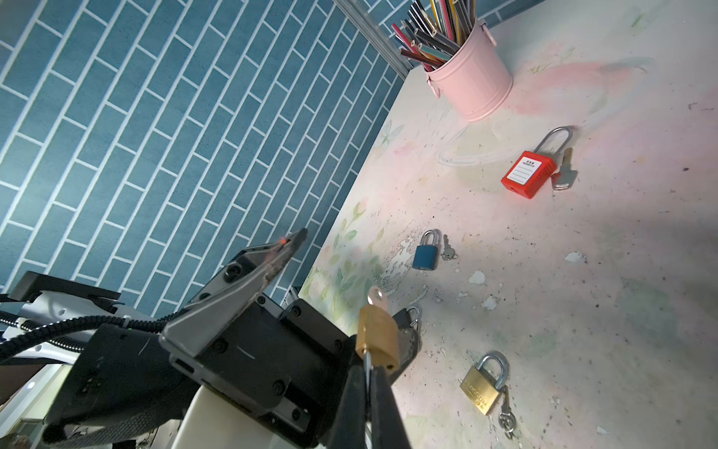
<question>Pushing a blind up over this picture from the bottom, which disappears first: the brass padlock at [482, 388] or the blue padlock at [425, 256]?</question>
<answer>The brass padlock</answer>
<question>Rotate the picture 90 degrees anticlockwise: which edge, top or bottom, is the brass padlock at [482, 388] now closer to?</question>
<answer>Top</answer>
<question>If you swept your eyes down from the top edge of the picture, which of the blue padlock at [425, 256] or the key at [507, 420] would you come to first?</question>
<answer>The blue padlock</answer>
